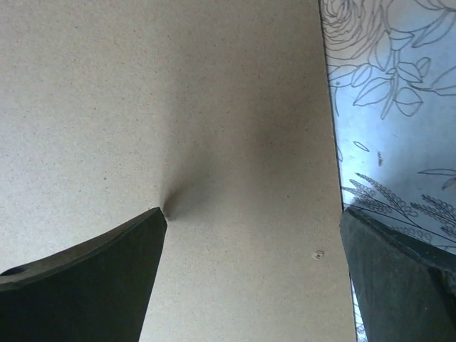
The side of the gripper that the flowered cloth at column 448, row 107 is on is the right.
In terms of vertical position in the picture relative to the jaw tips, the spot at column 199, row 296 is further down.
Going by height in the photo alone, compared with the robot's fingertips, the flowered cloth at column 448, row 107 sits higher.
